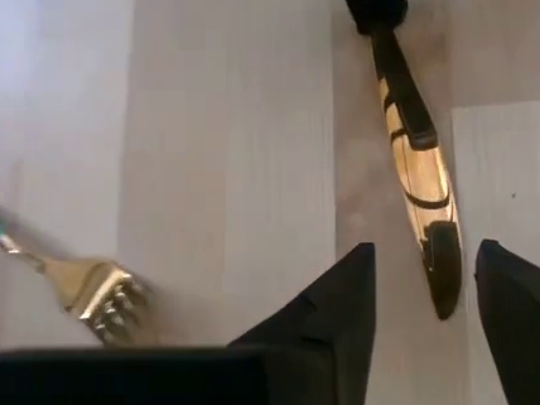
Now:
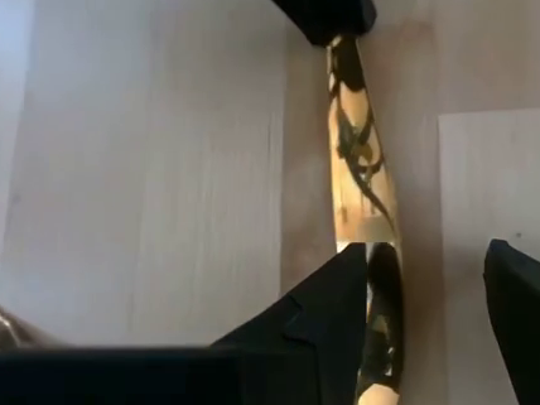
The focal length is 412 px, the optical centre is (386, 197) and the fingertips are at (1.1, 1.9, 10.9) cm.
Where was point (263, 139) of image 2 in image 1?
[319, 125]
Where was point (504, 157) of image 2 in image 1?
[501, 141]
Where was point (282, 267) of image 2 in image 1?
[337, 230]
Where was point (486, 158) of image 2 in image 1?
[488, 143]
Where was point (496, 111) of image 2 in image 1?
[495, 105]
